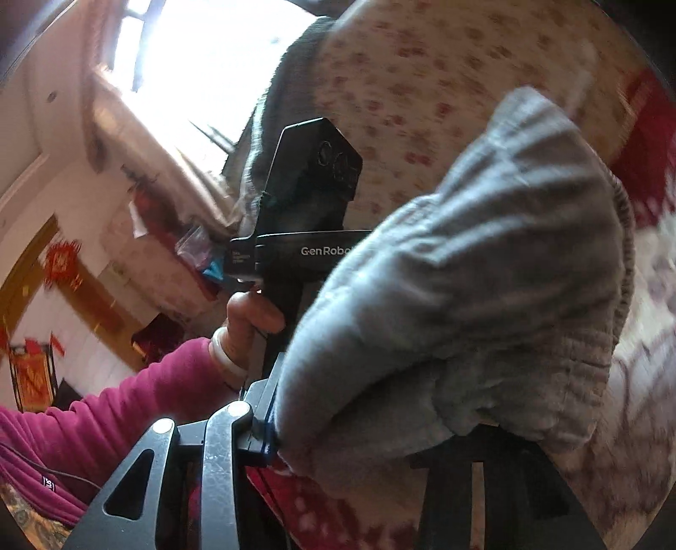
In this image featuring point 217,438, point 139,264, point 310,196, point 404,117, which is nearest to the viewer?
point 217,438

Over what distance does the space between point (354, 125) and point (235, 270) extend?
0.463 meters

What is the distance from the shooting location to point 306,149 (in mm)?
148

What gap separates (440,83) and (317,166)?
0.370 metres

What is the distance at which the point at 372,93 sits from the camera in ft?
1.319

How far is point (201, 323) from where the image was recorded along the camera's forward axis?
5.223 ft

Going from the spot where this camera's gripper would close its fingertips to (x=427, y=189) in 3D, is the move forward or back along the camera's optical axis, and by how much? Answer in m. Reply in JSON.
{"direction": "forward", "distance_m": 0.286}

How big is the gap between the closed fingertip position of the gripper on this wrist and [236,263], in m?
0.092

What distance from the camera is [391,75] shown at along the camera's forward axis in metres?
0.357

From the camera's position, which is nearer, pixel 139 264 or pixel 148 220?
pixel 148 220

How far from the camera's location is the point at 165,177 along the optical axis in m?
1.064

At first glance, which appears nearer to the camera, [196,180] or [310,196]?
[310,196]

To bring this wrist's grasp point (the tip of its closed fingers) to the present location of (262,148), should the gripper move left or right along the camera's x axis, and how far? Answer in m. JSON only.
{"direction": "left", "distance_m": 0.202}

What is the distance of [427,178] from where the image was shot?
40.8cm

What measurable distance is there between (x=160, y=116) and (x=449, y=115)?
161.2 cm

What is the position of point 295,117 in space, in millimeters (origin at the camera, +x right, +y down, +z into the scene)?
(-98, -421, 533)

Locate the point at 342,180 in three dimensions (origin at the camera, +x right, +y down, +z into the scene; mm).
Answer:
(6, -86, 193)

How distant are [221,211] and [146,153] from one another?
2.038 ft

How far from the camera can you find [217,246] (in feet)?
3.993

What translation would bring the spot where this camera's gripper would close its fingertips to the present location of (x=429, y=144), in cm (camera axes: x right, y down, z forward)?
(16.4, -28.9, 25.4)

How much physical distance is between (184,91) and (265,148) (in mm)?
1141

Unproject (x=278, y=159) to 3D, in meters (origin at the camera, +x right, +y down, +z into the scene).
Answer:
(-0.038, -0.086, 0.154)

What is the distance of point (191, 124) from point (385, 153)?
4.557 ft

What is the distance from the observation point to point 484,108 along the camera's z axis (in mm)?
288

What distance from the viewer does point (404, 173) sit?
0.440m

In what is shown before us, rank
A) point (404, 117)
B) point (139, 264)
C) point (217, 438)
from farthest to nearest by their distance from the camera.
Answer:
point (139, 264), point (404, 117), point (217, 438)
